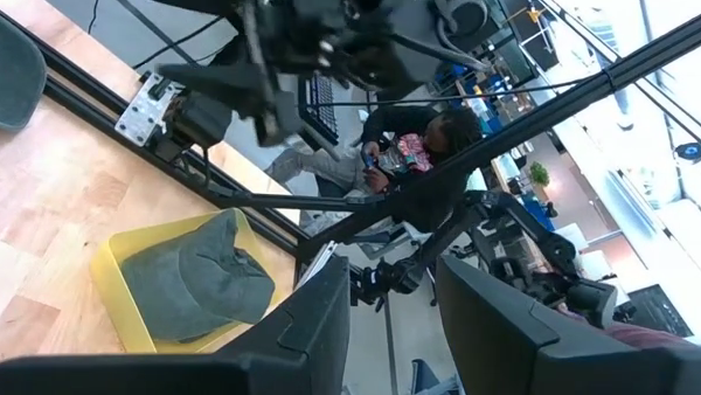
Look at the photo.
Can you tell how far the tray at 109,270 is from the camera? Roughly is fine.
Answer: 0.47 m
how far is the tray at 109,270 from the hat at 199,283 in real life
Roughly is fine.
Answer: 0.11 m
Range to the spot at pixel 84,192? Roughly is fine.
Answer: 0.54 m
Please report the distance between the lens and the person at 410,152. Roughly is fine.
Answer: 1.82 m
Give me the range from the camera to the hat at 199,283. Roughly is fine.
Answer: 0.54 m
